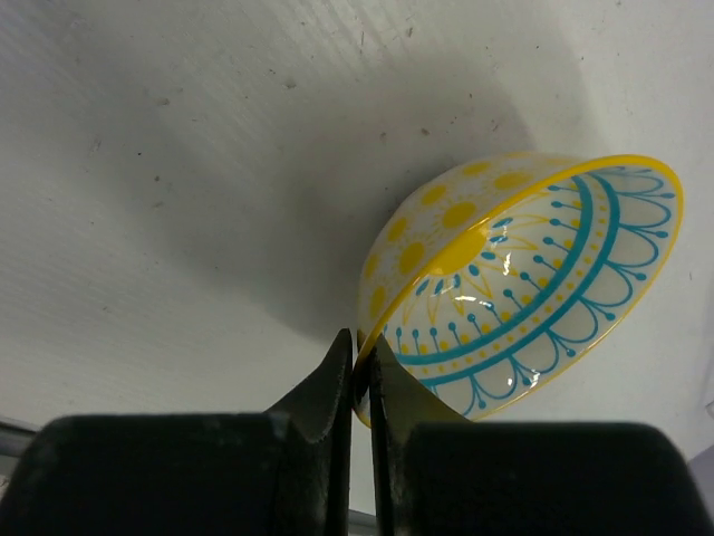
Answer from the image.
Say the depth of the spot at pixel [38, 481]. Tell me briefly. 30 mm, roughly.
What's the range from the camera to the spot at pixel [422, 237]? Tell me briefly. 113 mm from the camera.
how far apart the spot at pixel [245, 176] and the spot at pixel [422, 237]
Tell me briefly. Roughly 64 mm in a straight line.
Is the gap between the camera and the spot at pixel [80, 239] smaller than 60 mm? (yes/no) no
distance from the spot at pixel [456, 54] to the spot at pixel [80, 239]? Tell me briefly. Best guess: 133 mm.
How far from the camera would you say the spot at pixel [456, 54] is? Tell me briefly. 141 mm from the camera.
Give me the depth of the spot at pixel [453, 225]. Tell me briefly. 107 mm.
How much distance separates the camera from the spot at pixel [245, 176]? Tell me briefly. Approximately 141 mm.
